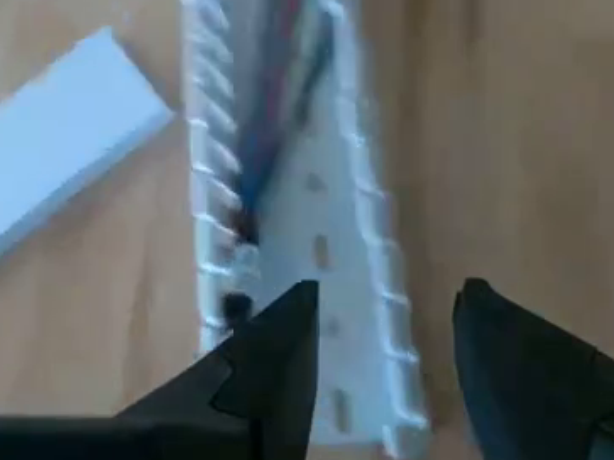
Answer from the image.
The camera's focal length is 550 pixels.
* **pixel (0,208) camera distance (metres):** 0.219
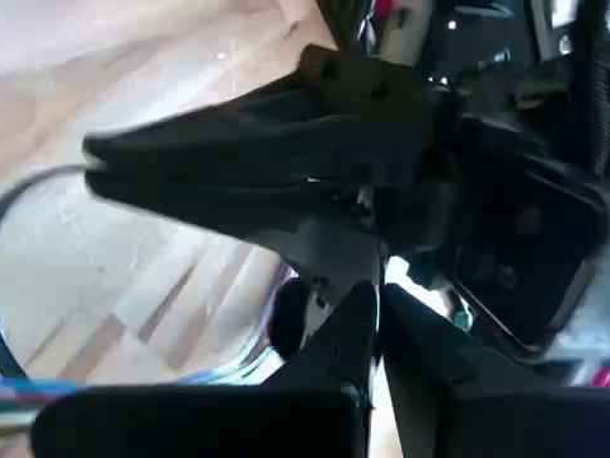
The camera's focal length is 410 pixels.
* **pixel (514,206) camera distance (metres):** 0.105
